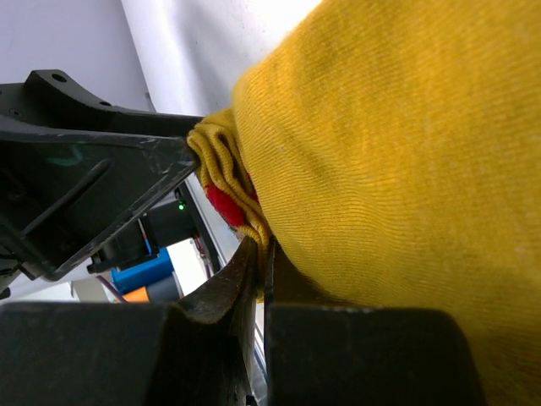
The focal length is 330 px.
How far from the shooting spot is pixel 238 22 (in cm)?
11.5

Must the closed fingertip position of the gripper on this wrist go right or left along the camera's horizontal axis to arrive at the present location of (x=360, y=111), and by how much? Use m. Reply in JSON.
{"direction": "right", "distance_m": 0.022}

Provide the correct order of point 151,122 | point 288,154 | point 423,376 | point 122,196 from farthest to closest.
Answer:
point 151,122 > point 122,196 > point 288,154 > point 423,376

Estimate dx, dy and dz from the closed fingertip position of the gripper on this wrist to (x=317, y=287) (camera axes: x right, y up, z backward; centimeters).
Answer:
(1.7, -0.7, 5.2)

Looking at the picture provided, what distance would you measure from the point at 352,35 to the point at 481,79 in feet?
0.084

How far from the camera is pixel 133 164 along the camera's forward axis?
0.457ft

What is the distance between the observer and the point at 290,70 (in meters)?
0.076

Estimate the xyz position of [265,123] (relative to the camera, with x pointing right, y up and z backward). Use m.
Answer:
(-0.003, 0.020, -0.088)

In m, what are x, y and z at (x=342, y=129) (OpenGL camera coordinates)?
(0.014, 0.015, -0.071)

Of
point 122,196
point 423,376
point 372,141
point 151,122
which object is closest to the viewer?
point 423,376

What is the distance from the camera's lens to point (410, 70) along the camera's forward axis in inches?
2.15

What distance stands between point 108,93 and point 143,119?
1.724 feet

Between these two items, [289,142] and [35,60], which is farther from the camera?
[35,60]

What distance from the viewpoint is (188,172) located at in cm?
13.8

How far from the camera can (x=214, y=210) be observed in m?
0.353

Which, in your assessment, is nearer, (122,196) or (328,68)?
(328,68)

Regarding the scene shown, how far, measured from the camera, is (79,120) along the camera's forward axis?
188 mm

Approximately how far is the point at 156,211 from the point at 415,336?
1.603ft

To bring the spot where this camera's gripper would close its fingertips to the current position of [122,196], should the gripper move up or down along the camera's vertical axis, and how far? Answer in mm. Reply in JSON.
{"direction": "up", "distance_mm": 21}

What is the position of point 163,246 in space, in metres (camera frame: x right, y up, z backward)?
(-0.169, -0.067, -0.492)

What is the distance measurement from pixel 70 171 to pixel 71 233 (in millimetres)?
32

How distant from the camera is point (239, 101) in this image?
9.7 cm

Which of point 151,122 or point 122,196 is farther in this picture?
point 151,122

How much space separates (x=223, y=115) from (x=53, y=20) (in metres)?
0.550

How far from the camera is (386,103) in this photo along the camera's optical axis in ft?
0.199

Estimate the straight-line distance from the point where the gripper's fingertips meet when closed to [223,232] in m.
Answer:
0.195

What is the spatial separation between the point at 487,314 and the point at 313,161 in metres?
0.048
